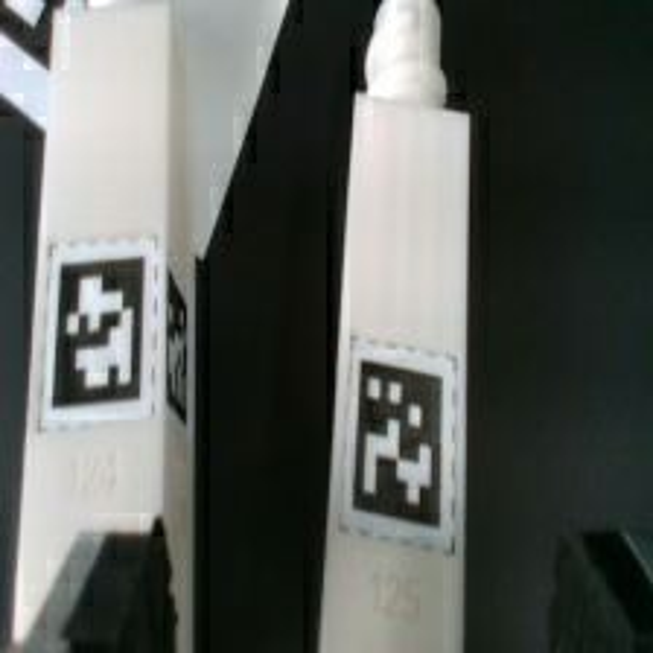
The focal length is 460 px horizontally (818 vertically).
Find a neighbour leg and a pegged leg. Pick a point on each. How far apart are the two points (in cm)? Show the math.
Neighbour leg: at (103, 292), depth ≈ 11.0 cm
Pegged leg: at (409, 322), depth ≈ 11.3 cm
Difference across the image ≈ 7.4 cm
Depth difference = 11.3 − 11.0 = 0.3 cm
Straight-line distance = √(difference across the image² + depth difference²) = √(7.4² + 0.3²) = 7.4 cm
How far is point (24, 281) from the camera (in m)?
0.140
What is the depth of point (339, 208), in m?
0.150
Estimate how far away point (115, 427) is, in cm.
10.5
